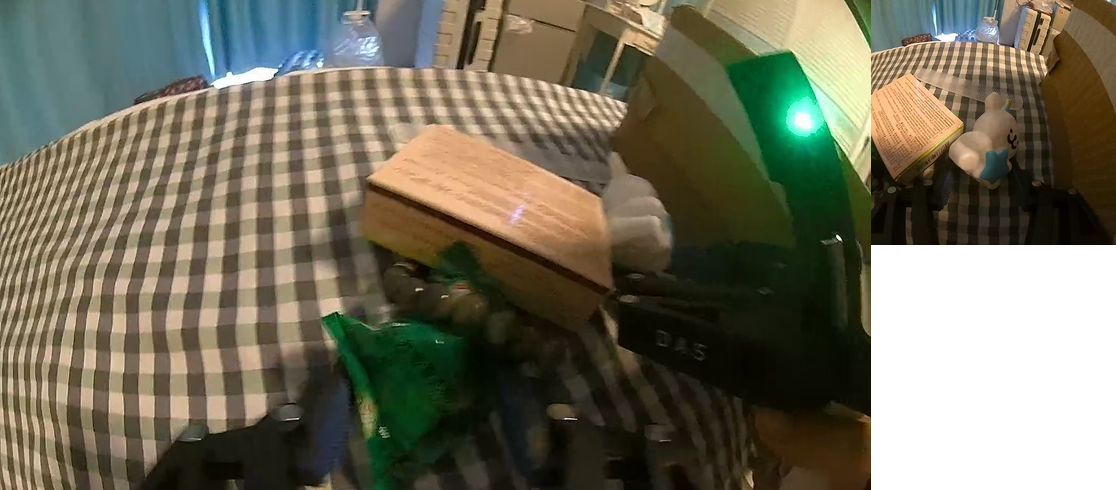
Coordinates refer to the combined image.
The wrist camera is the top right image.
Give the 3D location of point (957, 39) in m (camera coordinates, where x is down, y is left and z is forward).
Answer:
(-0.913, 0.375, 1.121)

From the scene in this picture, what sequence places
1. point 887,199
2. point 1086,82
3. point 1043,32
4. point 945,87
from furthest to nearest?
1. point 1043,32
2. point 945,87
3. point 1086,82
4. point 887,199

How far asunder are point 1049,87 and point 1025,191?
4.60 inches

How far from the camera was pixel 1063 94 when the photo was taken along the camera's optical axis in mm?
107

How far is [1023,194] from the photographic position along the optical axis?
6.6 centimetres

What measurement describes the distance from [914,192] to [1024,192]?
67mm

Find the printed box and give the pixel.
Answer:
[910, 121]

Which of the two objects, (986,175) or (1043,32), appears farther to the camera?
(1043,32)

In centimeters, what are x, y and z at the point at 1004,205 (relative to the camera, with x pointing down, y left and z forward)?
(6.8, -1.0, 8.9)

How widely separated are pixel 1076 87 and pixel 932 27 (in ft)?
6.517

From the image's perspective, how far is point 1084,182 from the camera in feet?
0.220

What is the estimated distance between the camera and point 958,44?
18.0 centimetres

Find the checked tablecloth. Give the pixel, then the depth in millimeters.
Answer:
(972,56), 173 millimeters

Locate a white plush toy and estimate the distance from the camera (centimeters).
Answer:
[982,148], 7.6 centimeters

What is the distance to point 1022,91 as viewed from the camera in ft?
0.506

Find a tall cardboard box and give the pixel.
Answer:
[1095, 111]

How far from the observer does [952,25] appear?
4.480 ft

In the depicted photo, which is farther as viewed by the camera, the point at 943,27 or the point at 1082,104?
the point at 943,27

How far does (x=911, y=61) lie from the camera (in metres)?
0.158

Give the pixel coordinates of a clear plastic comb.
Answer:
(962, 85)

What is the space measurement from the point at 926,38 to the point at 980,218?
5.442 ft

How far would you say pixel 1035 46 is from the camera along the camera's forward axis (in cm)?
117.7
